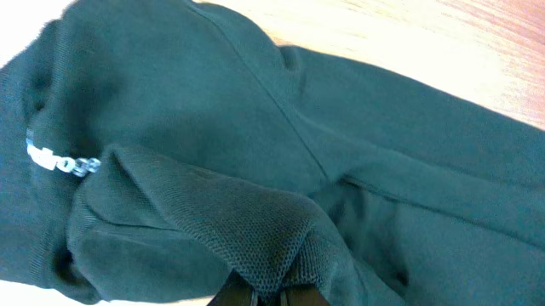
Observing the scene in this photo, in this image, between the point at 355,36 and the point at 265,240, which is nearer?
the point at 265,240

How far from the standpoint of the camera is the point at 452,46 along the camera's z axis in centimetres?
29.4

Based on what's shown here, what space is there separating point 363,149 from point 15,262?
0.231 m

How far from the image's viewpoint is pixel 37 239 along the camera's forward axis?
147mm

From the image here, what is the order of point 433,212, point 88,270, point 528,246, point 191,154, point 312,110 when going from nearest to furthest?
point 88,270 < point 191,154 < point 312,110 < point 433,212 < point 528,246

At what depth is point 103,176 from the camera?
14.7 cm

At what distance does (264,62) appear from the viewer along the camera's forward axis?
20.2cm

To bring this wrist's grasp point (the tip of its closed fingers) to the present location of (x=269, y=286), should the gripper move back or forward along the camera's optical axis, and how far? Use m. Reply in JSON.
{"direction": "back", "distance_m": 0.030}

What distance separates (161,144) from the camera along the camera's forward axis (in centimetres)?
17.6

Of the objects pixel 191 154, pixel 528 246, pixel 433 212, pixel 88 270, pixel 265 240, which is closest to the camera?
pixel 265 240

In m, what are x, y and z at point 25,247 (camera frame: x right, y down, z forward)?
(-0.131, 0.050, 0.145)

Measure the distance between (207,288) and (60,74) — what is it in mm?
154

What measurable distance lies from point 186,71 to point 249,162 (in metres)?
0.074

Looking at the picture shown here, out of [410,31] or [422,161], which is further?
[410,31]

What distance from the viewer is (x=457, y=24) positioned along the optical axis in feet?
0.991

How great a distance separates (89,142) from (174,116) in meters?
0.051

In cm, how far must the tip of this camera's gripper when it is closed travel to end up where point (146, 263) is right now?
10.2

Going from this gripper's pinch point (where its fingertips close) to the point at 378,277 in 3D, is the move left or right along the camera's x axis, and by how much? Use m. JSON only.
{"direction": "right", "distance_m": 0.083}

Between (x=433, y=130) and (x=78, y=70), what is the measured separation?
0.284 m

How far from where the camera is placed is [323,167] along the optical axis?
211 mm

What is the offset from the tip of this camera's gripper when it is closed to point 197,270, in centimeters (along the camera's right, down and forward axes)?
(-4.5, 3.9, 7.5)

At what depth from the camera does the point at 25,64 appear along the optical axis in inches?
6.25

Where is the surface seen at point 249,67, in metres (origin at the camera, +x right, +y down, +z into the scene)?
(-0.017, -0.062, 0.198)

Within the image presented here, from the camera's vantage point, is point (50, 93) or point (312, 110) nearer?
point (50, 93)

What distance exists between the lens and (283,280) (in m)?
0.065

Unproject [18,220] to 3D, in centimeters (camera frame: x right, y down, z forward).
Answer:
(-13.9, 3.7, 15.0)

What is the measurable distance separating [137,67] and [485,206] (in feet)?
1.037
